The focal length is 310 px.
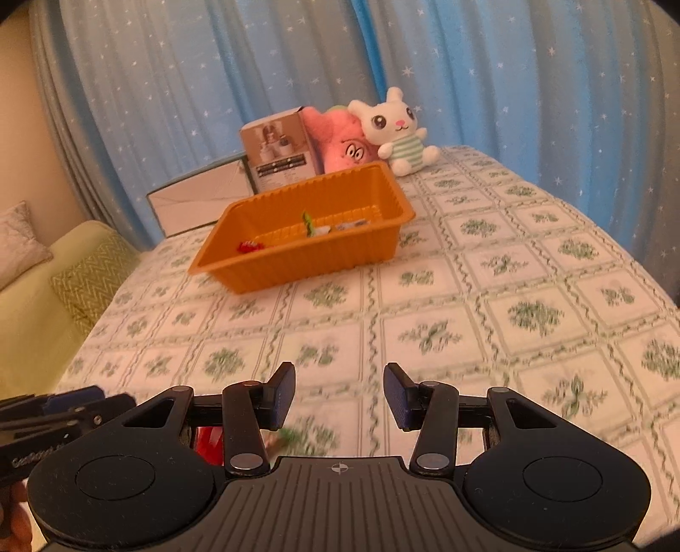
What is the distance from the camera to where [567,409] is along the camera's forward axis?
167 millimetres

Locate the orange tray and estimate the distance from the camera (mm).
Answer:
(298, 259), 354 mm

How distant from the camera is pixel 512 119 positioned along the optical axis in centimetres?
66.3

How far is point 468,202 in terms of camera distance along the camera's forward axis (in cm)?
43.2

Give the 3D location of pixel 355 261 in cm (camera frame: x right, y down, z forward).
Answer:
(2.0, -3.7, 36.8)

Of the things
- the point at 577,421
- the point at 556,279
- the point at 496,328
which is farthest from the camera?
the point at 556,279

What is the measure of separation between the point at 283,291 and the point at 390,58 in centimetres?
64.5

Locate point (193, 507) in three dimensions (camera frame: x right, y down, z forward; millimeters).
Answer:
(-25, 37, 41)

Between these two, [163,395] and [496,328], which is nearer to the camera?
[163,395]

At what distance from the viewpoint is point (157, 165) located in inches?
41.77

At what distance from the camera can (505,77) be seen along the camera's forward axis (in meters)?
0.594

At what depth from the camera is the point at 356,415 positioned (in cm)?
22.1

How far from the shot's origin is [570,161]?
2.095ft

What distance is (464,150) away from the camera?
0.673m

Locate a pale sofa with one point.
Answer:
(30,306)

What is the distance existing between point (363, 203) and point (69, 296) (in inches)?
47.87

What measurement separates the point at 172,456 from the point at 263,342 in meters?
0.263

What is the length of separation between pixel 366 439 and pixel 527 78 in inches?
35.09
